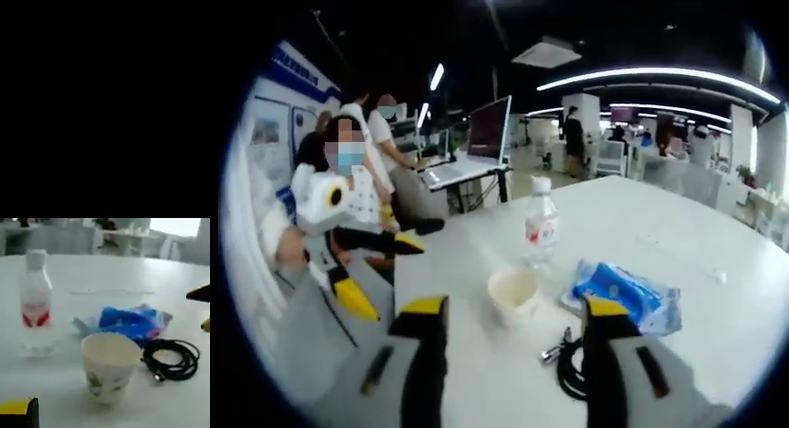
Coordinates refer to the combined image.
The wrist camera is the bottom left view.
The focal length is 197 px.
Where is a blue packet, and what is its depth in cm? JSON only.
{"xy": [127, 320], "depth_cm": 41.3}
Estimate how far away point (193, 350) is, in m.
0.406
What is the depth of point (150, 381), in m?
0.310
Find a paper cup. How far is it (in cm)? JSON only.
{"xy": [111, 365], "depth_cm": 21.3}
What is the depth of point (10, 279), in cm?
61.5
